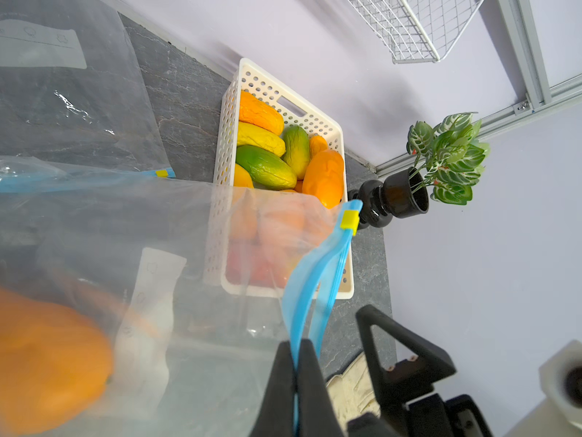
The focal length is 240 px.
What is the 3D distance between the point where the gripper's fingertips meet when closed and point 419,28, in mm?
306

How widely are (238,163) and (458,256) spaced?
0.578 metres

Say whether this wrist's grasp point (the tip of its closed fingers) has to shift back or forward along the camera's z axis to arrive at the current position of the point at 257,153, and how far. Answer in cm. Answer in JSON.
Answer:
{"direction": "forward", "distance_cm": 30.2}

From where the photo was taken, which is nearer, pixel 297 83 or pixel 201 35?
pixel 201 35

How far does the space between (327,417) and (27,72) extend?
1.368ft

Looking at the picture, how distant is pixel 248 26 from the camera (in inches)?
16.22

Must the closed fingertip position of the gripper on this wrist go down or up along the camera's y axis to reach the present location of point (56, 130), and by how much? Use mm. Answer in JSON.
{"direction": "up", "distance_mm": 143}

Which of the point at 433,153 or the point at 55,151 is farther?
the point at 433,153

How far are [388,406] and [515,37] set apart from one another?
1.813ft

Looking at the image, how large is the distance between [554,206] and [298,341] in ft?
2.288

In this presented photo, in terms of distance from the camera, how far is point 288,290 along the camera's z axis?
0.375ft

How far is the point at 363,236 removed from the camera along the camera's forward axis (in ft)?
2.153

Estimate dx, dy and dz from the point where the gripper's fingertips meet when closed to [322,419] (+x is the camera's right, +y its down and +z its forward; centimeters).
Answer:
(0.9, -0.2, -3.3)

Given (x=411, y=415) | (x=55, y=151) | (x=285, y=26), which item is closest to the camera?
(x=411, y=415)

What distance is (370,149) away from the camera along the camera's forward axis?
73.4 centimetres

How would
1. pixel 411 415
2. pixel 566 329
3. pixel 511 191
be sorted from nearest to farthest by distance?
pixel 411 415, pixel 566 329, pixel 511 191

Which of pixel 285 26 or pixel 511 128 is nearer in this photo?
pixel 285 26

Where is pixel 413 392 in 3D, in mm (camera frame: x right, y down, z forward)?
(88, 117, 179)

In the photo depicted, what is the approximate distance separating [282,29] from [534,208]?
0.624 metres

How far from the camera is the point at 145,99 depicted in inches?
13.78

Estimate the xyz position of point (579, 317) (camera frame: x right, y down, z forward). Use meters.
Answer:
(0.539, 0.172, 0.464)

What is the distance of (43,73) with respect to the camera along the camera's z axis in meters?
0.278

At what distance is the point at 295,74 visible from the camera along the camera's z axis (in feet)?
1.632

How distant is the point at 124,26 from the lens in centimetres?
35.4

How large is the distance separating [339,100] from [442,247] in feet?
1.441

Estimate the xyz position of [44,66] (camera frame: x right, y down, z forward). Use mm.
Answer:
(-286, -165, 279)

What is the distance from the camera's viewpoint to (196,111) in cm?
40.1
